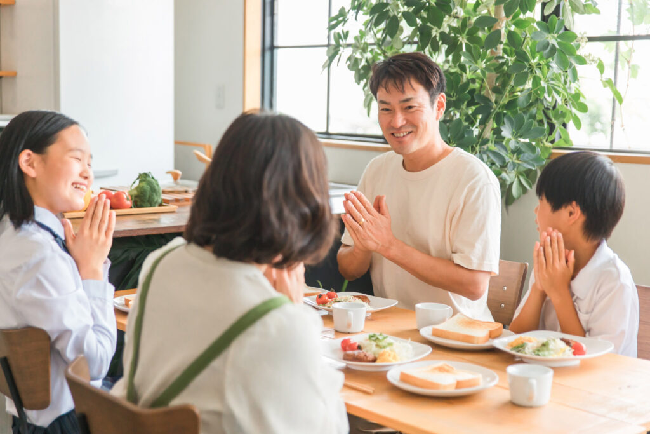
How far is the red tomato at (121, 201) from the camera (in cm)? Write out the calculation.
Edges: (110, 203), (131, 203)
Physical span ≈ 8.5 cm
Span in the image = 131 - 110 = 21 px
Focal length ≈ 680 px
Depth = focal length * physical span / span in the image = 680 * 8.5 / 21 = 275.2 cm
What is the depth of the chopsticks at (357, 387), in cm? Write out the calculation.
Edges: (344, 382), (374, 392)
Physical span ≈ 5.9 cm
Span in the image = sqrt((374 - 344)^2 + (392 - 382)^2) = 32 px
Depth = focal length * physical span / span in the image = 680 * 5.9 / 32 = 125.4 cm
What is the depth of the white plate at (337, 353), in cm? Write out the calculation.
Edges: (322, 343), (432, 351)
Physical span ≈ 23.3 cm
Span in the image = sqrt((432 - 322)^2 + (351 - 343)^2) = 110 px
Depth = focal length * physical span / span in the image = 680 * 23.3 / 110 = 144.0 cm
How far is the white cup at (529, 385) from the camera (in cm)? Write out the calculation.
Edges: (507, 379), (552, 379)
Physical span ≈ 7.9 cm
Span in the image = 552 - 507 = 45 px
Depth = focal length * physical span / span in the image = 680 * 7.9 / 45 = 119.4 cm
